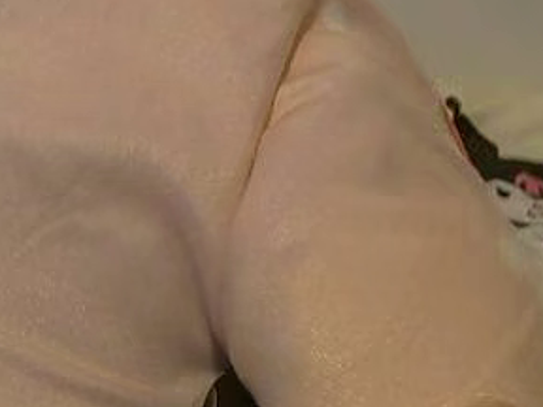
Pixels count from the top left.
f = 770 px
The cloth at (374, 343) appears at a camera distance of 8.2 centimetres.
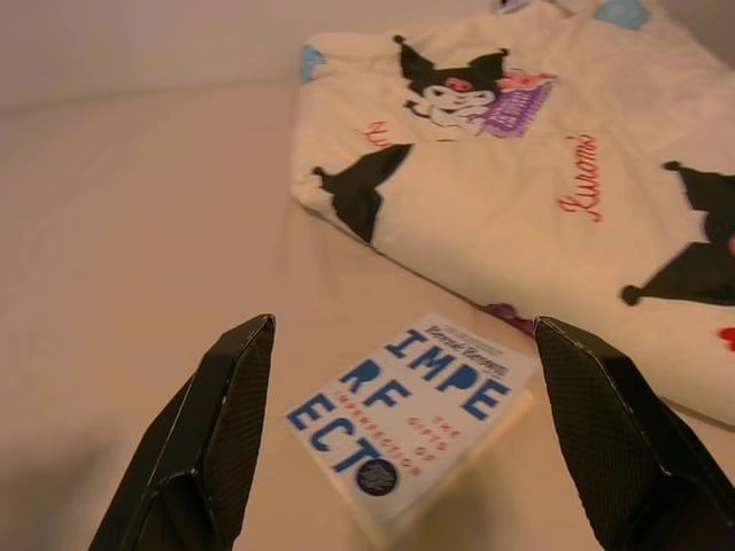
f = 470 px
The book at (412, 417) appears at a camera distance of 40.3 centimetres.
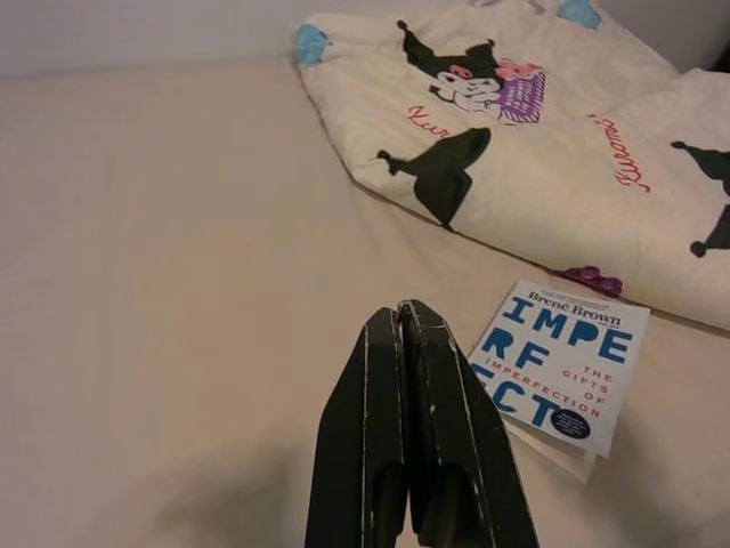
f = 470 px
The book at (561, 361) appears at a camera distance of 46.4 centimetres.
